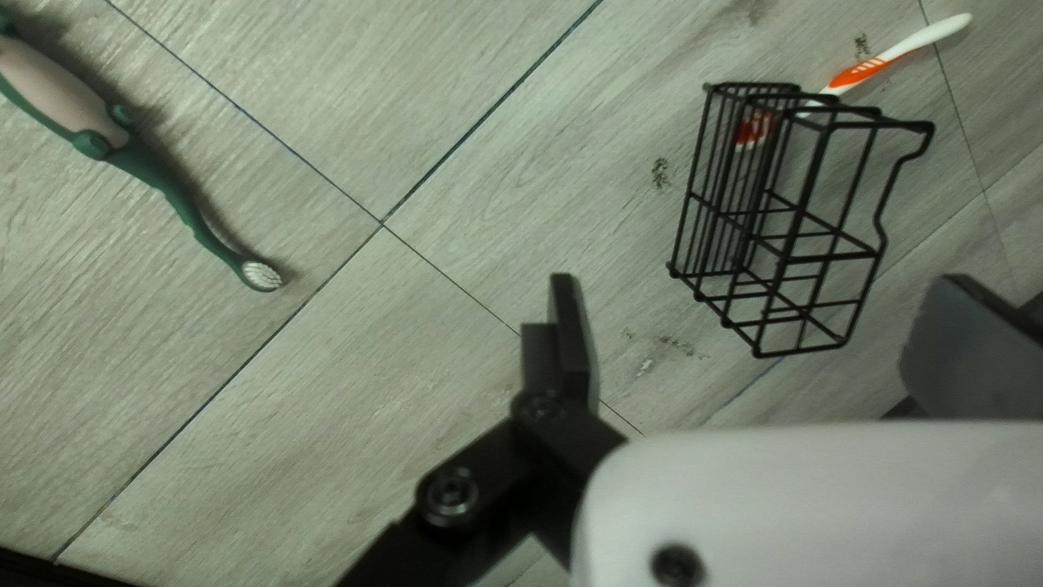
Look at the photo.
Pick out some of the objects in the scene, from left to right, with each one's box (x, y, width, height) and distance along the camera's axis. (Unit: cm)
1. green toothbrush: [0, 8, 282, 284], 23.2 cm
2. black wire basket: [668, 83, 266, 274], 39.7 cm
3. orange and white toothbrush: [736, 13, 236, 137], 34.4 cm

